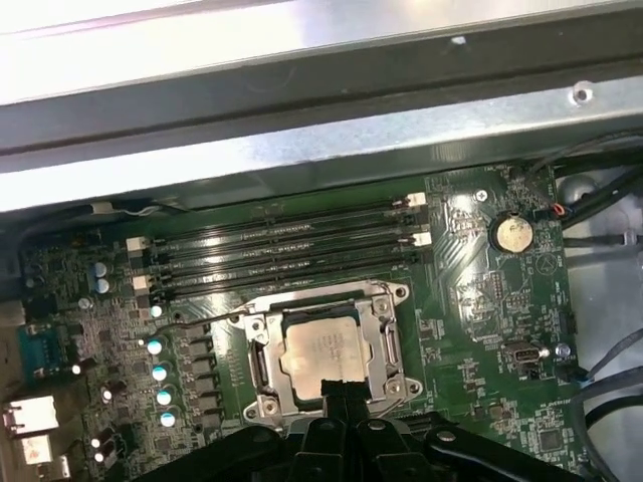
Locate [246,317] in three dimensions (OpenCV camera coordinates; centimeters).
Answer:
(-4.2, 4.0, 22.3)

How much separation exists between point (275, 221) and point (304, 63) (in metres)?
0.155

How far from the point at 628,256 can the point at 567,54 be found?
0.746 feet

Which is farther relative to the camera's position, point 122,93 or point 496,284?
point 496,284

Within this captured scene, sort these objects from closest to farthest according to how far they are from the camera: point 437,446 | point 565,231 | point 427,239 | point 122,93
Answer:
point 122,93 → point 437,446 → point 427,239 → point 565,231

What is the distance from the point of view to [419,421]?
0.740 feet

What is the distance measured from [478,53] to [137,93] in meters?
0.062

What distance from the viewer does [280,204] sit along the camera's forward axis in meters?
0.223

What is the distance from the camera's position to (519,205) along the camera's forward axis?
226mm

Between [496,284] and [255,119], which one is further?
[496,284]

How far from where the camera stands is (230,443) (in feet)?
0.343

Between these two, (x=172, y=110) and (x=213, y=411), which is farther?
(x=213, y=411)

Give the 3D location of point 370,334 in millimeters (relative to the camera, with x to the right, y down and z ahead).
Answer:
(27, 49, 221)

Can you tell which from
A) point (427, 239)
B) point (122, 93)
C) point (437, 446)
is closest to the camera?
point (122, 93)

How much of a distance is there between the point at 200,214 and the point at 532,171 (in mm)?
182

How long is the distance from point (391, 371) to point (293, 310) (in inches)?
2.57

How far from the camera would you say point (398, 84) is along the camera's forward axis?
7.2 centimetres

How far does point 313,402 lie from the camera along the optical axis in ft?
0.727

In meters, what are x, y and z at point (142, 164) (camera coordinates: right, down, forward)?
(-0.033, -0.015, 0.073)

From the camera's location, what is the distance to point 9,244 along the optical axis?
0.180 m

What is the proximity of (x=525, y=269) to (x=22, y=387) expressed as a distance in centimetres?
28.5

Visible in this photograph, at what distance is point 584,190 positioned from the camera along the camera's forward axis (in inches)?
9.45

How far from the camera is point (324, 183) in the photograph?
206 millimetres
